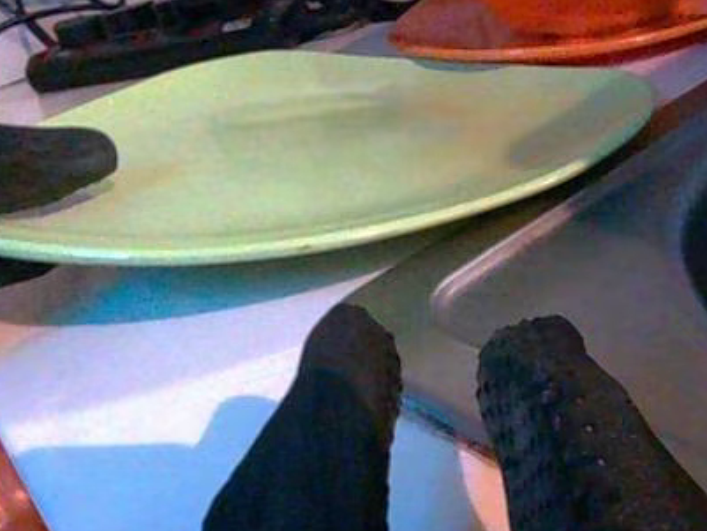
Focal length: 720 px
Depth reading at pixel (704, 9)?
325mm
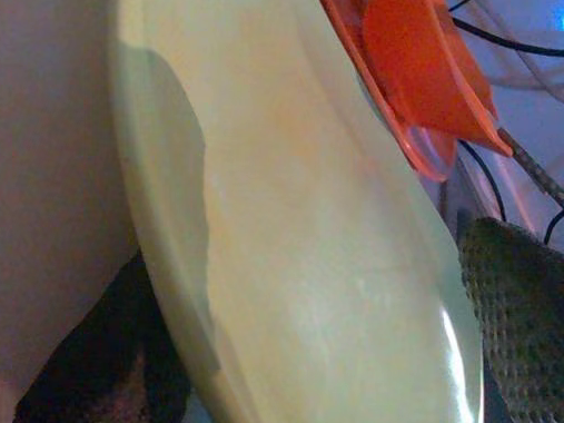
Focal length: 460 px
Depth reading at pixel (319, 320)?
120mm
